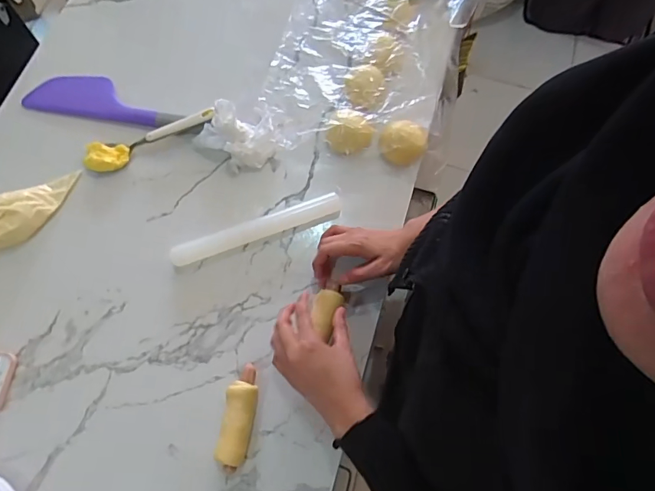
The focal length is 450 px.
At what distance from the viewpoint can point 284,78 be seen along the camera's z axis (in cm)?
66.5

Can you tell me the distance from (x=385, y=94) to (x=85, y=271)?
46.1cm

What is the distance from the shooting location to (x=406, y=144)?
597mm

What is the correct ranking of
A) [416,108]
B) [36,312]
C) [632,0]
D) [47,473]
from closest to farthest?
[47,473]
[36,312]
[416,108]
[632,0]

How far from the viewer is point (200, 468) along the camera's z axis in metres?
0.49

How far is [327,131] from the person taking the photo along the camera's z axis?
0.60m

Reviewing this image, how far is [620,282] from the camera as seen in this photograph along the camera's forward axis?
11.8 cm

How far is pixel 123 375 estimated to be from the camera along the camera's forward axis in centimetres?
51.9

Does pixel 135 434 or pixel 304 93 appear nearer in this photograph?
pixel 135 434

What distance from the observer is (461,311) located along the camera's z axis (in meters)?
0.24

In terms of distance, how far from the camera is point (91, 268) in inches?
22.00

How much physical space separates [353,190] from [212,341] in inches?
10.83

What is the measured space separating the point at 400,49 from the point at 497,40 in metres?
1.39

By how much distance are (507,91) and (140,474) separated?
1720 mm

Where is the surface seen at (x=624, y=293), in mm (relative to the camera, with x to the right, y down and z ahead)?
(76, 12, 116)

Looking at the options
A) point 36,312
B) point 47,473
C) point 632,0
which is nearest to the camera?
point 47,473

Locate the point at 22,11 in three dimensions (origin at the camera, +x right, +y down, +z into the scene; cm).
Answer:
(-117.4, -89.8, 168.5)

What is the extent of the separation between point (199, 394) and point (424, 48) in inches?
21.64

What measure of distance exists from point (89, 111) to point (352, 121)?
374mm

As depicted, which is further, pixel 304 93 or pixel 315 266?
pixel 304 93

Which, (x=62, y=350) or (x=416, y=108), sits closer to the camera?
(x=62, y=350)

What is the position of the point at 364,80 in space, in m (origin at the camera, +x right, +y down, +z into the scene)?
(0.051, -0.230, 0.627)

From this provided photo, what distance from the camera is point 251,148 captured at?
0.59 m
